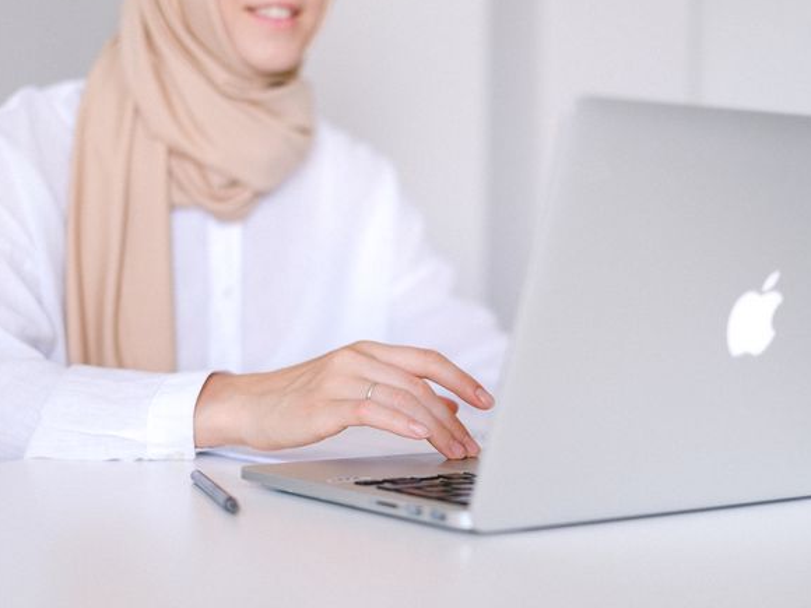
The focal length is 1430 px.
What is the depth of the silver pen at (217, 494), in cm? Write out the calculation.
Opposite edges: (190, 472), (238, 511)
Physical size across the view ≈ 4.2 cm
Size in pixels = sqrt((238 - 190)^2 + (511 - 472)^2) = 62 px
Depth = focal length * physical size / size in pixels = 1430 * 4.2 / 62 = 96.9 cm
